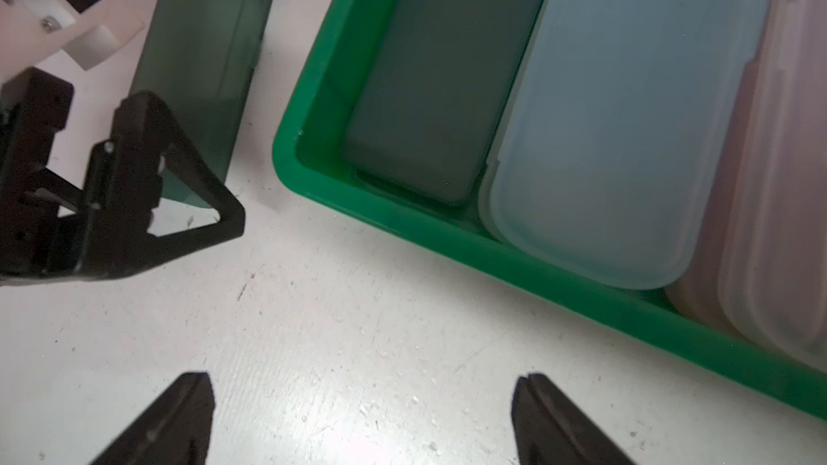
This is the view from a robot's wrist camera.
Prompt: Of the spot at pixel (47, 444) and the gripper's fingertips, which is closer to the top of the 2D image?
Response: The gripper's fingertips

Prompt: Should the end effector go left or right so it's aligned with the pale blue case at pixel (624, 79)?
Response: Right

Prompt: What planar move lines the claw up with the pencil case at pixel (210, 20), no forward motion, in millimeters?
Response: Left 107 mm and up 66 mm

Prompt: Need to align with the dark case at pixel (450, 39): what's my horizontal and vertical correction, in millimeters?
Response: Right 37 mm and up 63 mm

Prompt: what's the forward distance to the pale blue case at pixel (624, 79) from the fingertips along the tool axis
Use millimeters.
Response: 108 mm

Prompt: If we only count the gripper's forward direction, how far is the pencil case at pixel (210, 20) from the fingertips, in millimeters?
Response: 197 mm

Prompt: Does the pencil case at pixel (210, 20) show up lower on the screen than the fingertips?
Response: No

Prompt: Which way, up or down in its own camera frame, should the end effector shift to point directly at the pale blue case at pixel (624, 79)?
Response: Up

